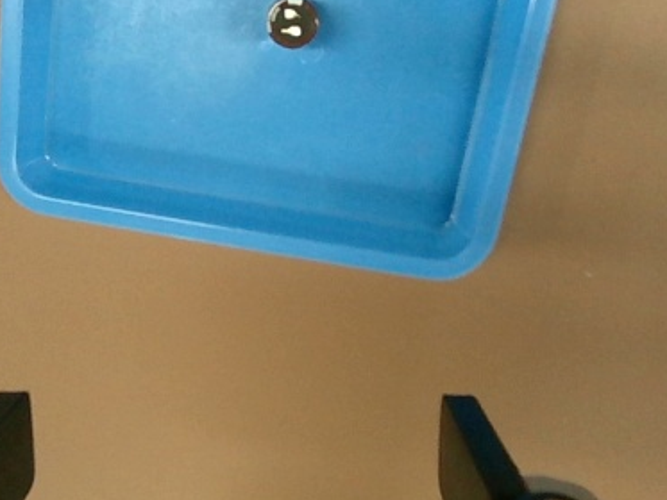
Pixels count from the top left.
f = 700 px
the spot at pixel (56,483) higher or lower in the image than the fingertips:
lower
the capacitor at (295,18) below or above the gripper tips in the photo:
above
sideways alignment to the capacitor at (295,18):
2.0 cm to the right
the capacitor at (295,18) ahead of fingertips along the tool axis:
25.0 cm
